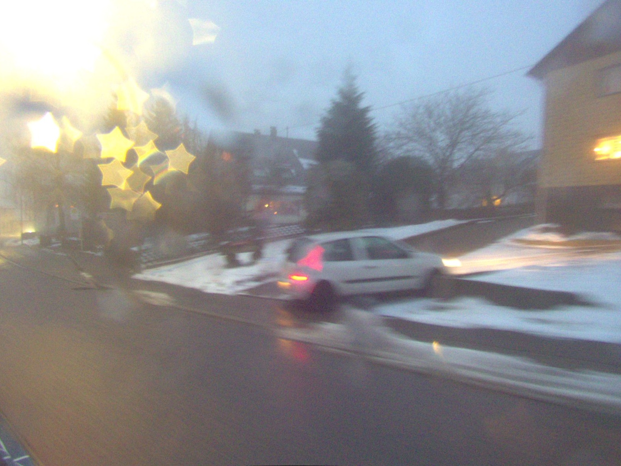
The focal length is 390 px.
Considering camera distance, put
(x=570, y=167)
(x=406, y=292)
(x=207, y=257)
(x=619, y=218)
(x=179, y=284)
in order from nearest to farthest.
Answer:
(x=406, y=292) → (x=179, y=284) → (x=207, y=257) → (x=619, y=218) → (x=570, y=167)

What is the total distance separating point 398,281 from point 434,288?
2.57 ft

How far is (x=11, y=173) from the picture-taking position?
39.7 metres

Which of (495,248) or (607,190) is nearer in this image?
(495,248)

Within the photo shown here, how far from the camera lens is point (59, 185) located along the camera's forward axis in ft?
117

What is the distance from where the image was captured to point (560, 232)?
14.7 metres

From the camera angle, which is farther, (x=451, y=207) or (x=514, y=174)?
(x=514, y=174)

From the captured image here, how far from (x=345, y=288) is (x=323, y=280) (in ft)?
1.45

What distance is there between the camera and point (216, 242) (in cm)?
1512

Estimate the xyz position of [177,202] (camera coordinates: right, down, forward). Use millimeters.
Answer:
(-5347, -1206, 15415)

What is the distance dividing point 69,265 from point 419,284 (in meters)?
18.5

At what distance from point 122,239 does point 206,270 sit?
13.0m

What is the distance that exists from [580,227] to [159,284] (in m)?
15.2

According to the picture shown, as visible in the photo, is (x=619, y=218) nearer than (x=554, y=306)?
No

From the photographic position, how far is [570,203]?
18.4 metres

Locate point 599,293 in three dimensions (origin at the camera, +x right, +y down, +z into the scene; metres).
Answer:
(4.15, 0.85, 5.73)

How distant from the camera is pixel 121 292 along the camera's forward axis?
10038mm

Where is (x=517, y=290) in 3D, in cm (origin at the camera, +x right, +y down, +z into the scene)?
(328, 88, 626)

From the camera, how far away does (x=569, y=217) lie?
1512 centimetres

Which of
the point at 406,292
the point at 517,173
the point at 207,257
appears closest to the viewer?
the point at 406,292

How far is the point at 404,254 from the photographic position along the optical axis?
7.70m

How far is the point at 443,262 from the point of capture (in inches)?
314

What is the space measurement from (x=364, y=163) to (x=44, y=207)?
37733mm
